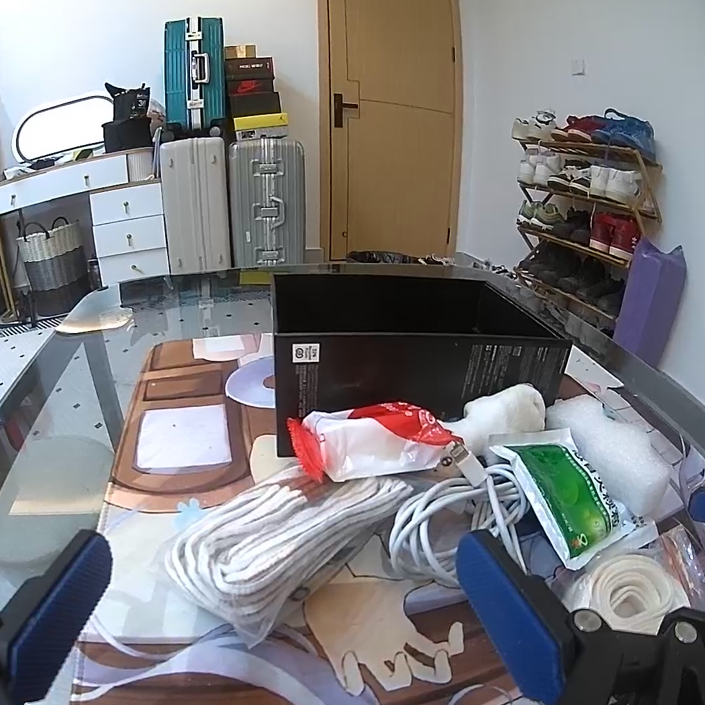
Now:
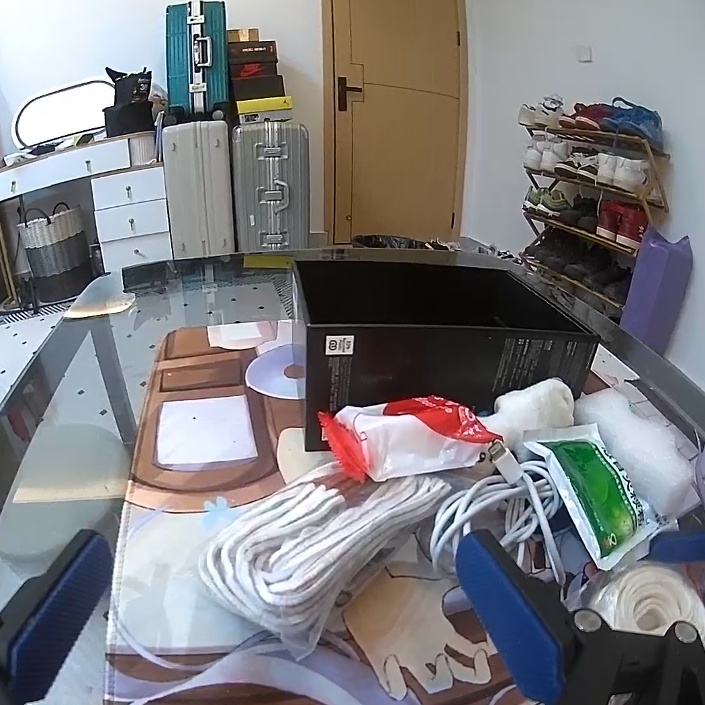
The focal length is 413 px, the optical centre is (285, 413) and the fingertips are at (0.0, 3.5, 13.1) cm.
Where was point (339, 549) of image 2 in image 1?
[293, 545]
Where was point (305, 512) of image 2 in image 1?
[268, 511]
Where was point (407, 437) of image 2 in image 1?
[367, 439]
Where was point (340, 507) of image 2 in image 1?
[302, 506]
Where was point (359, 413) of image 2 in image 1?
[322, 418]
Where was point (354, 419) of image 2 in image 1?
[316, 423]
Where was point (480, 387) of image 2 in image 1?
[451, 394]
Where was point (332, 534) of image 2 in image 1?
[287, 530]
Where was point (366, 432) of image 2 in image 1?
[325, 434]
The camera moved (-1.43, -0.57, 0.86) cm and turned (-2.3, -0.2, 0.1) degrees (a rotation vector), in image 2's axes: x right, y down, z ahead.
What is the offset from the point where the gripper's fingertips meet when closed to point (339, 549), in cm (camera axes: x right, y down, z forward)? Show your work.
Same point in image 1: (293, 545)
Lens distortion: small
With the camera's turn undone = (293, 545) rotated by (2.3, 0.2, -0.1) degrees = (295, 527)
Parallax in x = 295 - 339 = -44 px
Pixels from centre = 295 - 285 = 10 px
Depth = (focal length * move right - pixels from centre * move ahead) / parallax = (413 * (-1.43) - 10 * 0.86) / (-44) = (-590.59 - 8.6) / (-44) = -599.19 / (-44) = 13.6 cm
Right of the camera ~ 1.9 cm
Down from the camera ~ 4.7 cm
From the fingertips = (right, down, depth) - fingertips = (1.9, 4.7, 13.6) - (0.0, 3.5, 13.1) = (1.9, 1.2, 0.5) cm
Between the fingers? maybe
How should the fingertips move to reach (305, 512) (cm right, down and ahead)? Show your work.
Same point in image 1: (268, 511)
Lens distortion: small
With the camera's turn undone = (268, 511) rotated by (2.3, 0.2, -0.1) degrees = (270, 494)
Parallax in x = 270 - 305 = -35 px
Pixels from centre = 270 - 285 = -15 px
Depth = (focal length * move right - pixels from centre * move ahead) / parallax = (413 * (-1.43) - (-15) * 0.86) / (-35) = (-590.59 - (-12.9)) / (-35) = -577.69 / (-35) = 16.5 cm
Right of the camera = (x - centre x) * depth / focal length = (305 - 285) * 16.5 / 413 = 0.8 cm
Down from the camera = (y - centre y) * depth / focal length = (512 - 413) * 16.5 / 413 = 4.0 cm
From the fingertips = (right, down, depth) - fingertips = (0.8, 4.0, 16.5) - (0.0, 3.5, 13.1) = (0.8, 0.5, 3.4) cm
Between the fingers? no
